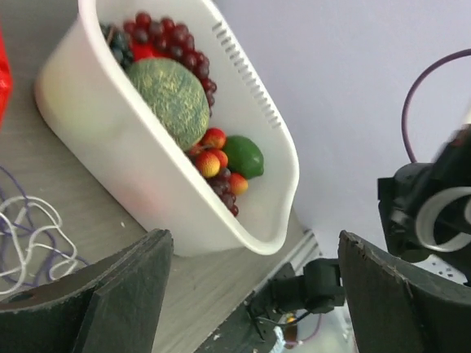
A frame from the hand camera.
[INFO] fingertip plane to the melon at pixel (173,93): 243 mm.
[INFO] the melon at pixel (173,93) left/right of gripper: Left.
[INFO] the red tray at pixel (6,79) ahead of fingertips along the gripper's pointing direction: 151 mm.
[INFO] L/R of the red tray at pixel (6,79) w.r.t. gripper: Left.
